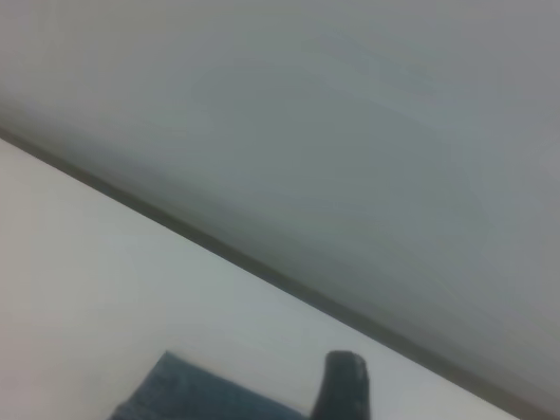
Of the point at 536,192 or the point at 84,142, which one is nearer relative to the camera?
the point at 536,192

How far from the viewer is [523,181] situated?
1.781 feet

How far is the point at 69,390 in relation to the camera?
2.212 ft

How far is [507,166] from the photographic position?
0.540 meters

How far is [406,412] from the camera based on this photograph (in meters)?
0.670

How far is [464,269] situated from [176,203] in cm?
39.2

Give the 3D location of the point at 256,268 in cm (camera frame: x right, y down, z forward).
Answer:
(-3.1, 7.6, 83.8)

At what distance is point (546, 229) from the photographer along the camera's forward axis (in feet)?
1.862

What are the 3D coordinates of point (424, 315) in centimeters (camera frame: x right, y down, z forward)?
(17.0, 12.4, 75.1)

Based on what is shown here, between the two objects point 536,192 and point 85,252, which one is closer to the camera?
point 536,192

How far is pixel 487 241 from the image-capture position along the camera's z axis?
24.21 inches

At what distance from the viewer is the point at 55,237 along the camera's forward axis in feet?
2.626

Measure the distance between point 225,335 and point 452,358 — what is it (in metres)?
0.268

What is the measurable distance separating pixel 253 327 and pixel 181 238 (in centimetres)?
15.8

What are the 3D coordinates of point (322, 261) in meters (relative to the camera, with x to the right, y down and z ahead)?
(0.052, 0.063, 0.782)

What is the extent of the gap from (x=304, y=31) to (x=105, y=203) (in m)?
0.404

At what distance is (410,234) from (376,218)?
0.039 meters

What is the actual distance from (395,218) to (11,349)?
433 mm

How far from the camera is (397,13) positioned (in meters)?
0.491

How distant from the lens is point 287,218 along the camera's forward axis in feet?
2.475
